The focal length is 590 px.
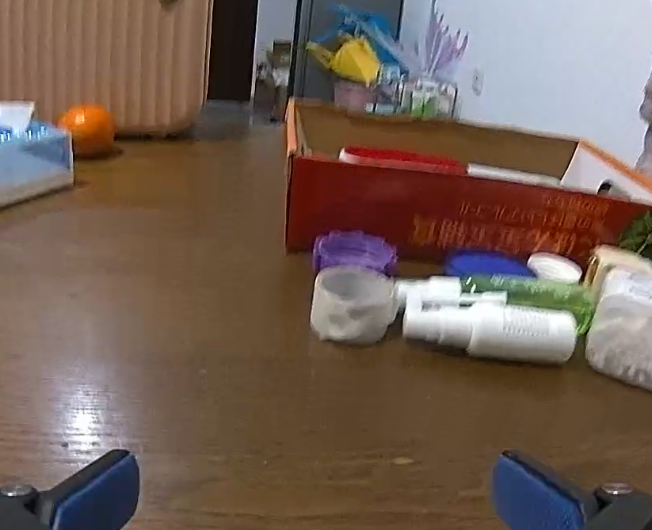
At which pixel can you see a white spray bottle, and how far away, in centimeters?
(488, 329), 30.6 centimeters

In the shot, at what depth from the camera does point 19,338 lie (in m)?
0.29

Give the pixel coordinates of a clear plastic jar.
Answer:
(642,331)

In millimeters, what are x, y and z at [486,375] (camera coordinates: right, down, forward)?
(85, 58, 303)

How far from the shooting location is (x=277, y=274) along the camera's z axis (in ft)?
1.26

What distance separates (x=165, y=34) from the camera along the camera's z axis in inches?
24.25

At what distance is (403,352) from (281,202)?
9.32 inches

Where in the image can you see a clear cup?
(350, 303)

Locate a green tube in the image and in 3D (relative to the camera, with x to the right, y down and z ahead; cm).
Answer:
(526,291), at (11.8, 1.4, 33.6)

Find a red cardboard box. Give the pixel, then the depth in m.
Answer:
[479,222], 0.412 m

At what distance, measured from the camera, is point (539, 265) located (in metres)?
0.41

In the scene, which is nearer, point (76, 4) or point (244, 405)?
point (244, 405)

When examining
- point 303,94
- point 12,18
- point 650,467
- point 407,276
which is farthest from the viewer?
point 303,94

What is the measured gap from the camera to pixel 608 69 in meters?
1.29

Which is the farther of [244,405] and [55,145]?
[55,145]

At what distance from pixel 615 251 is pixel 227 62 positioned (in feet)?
15.44

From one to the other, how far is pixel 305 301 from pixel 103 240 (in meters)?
0.16

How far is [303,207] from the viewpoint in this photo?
0.40 m

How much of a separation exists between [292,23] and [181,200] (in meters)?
4.52

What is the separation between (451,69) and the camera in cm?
233.8

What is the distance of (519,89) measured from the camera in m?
1.76

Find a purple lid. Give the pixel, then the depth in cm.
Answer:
(355, 249), 39.3 cm

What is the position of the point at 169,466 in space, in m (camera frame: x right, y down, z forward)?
(-0.063, 0.080, 0.221)
